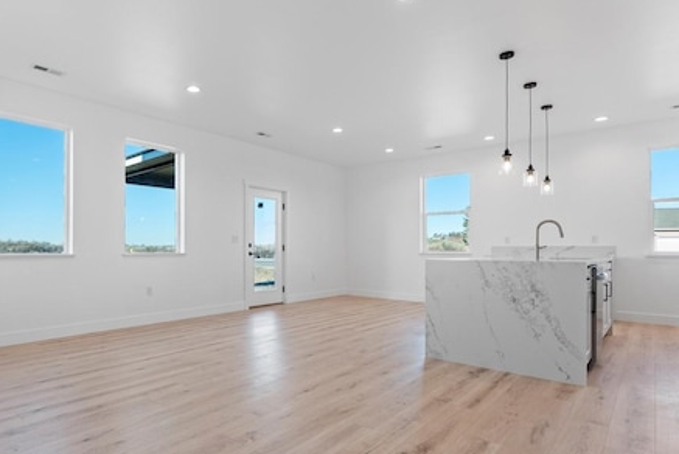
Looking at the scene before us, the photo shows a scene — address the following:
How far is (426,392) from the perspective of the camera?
303 cm

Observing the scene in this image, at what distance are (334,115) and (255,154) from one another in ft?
6.57

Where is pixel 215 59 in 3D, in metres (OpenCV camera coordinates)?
(-1.20, -1.58, 4.03)

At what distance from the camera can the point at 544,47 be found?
4.13 metres

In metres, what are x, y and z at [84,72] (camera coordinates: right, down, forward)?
(-2.59, -1.56, 4.10)

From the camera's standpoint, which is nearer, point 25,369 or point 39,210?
point 25,369

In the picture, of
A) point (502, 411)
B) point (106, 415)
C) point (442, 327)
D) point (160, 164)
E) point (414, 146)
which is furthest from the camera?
point (414, 146)

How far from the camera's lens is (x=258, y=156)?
24.3ft

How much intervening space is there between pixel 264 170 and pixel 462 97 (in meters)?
3.54

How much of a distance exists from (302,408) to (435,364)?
1.59 m

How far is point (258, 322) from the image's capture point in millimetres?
5716

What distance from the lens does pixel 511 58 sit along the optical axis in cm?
432

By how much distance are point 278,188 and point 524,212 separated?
418 centimetres

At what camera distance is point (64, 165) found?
15.3ft

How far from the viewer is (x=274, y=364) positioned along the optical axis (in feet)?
11.8

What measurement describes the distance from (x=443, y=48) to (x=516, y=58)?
758mm

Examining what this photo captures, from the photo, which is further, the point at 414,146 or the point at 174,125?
the point at 414,146

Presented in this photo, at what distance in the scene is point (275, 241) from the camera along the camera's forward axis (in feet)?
25.4

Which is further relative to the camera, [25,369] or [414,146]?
[414,146]

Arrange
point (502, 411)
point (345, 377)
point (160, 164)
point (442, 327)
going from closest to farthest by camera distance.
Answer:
point (502, 411) < point (345, 377) < point (442, 327) < point (160, 164)

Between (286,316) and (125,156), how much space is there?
320 centimetres

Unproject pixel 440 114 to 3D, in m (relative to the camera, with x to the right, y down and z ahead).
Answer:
(1.28, -1.47, 5.99)

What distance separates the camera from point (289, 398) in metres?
2.77
